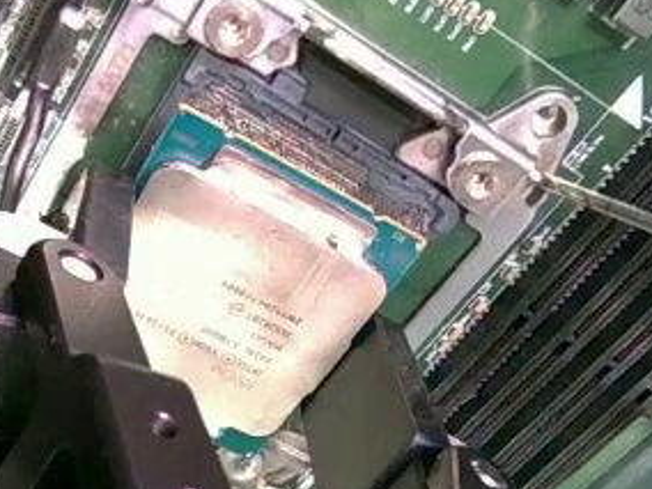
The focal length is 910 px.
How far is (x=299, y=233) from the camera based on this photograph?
14.8cm

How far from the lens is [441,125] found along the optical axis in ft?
0.491

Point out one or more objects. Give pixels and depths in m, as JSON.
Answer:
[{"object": "cpu", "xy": [249, 299], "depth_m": 0.154}, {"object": "open socket", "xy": [356, 138], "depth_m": 0.153}]

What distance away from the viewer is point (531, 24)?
15.1cm

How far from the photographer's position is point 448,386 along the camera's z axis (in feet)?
0.588

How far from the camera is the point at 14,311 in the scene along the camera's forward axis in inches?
4.22

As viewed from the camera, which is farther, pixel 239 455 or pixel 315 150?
pixel 239 455

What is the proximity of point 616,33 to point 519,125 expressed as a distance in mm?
19

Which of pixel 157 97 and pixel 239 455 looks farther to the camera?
pixel 239 455

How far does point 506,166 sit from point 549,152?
1.0cm

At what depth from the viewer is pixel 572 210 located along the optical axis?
166 millimetres

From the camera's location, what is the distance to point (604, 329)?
0.178 metres

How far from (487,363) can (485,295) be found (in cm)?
1.5

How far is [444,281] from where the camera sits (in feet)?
0.553

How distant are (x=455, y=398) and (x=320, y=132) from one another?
0.205 ft

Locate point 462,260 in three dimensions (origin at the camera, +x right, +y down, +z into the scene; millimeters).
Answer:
(23, 3, 167)

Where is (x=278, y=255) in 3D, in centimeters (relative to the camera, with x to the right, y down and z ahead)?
(-0.8, 0.2, 15.1)

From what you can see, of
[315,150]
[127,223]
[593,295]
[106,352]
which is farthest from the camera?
[593,295]
